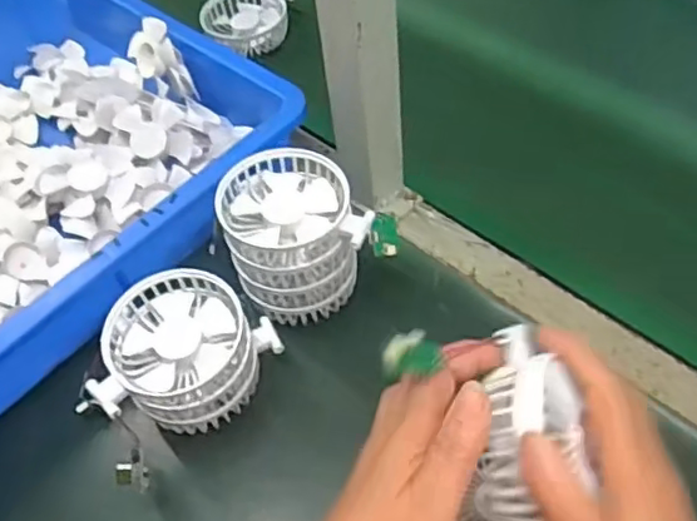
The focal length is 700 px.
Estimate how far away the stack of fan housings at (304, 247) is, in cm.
51.5
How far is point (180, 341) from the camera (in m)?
0.438
